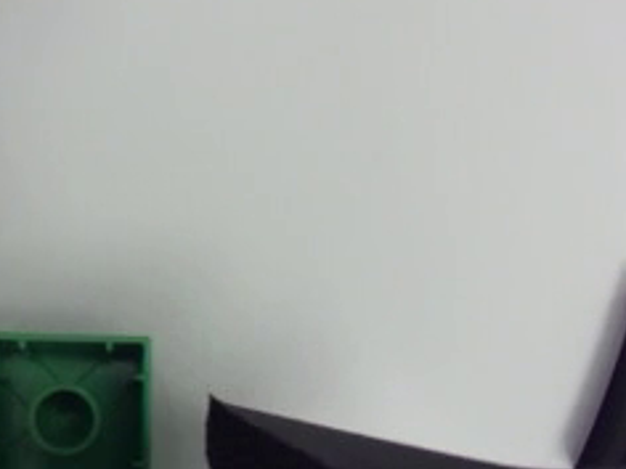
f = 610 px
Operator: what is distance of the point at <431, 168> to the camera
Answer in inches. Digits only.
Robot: 6.5
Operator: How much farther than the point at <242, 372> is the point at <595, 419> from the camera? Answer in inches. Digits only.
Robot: 1.1
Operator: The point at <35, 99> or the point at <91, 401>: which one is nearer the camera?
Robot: point at <91, 401>
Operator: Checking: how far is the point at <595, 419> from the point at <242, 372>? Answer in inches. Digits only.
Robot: 4.2
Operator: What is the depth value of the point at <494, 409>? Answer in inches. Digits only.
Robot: 5.8
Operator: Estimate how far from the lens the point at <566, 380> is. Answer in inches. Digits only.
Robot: 6.2
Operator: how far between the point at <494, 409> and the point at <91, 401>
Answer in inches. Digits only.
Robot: 4.0
